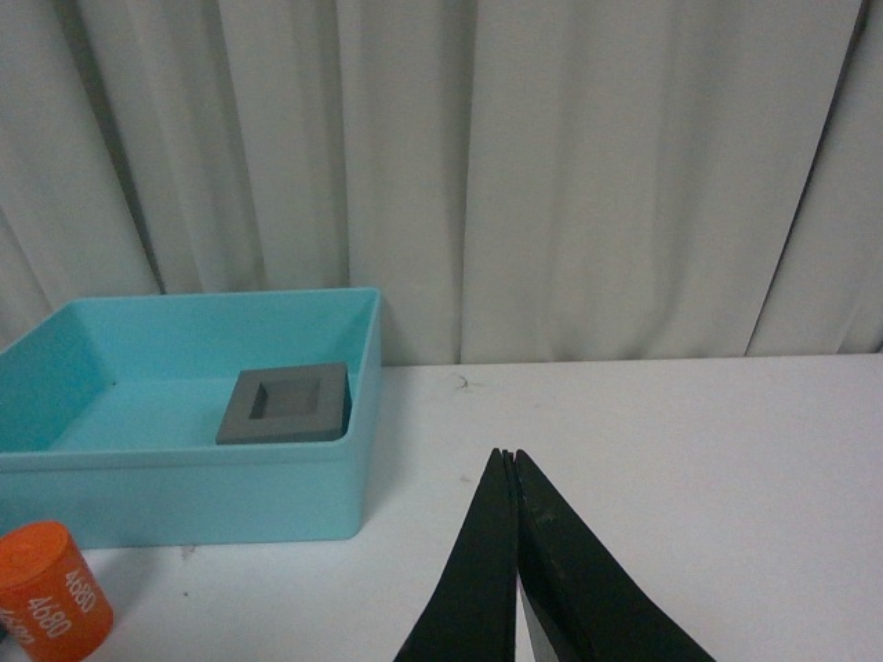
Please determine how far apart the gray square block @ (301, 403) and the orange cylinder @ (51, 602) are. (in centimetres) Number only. 20
